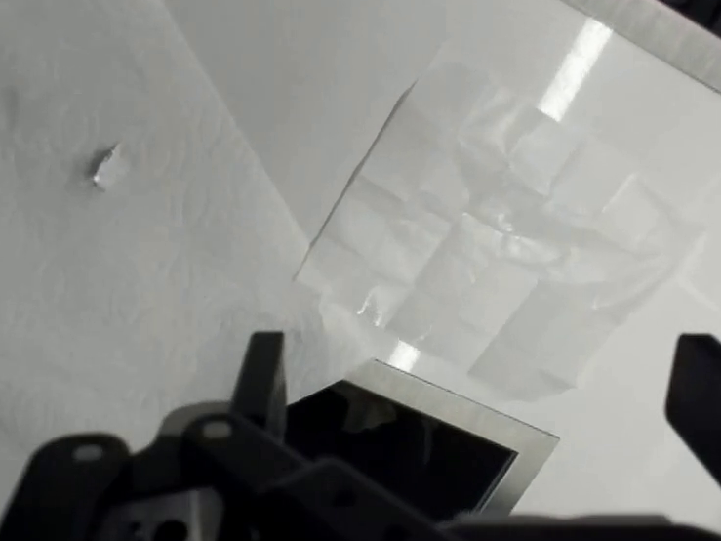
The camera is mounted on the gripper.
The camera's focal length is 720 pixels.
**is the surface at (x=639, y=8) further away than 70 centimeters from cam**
no

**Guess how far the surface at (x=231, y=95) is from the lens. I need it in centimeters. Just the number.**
30.4

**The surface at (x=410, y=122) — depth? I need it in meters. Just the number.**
0.313

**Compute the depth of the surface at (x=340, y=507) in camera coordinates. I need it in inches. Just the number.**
3.5

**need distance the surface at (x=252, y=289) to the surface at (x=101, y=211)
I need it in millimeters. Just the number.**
76

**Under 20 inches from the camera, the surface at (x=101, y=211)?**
yes

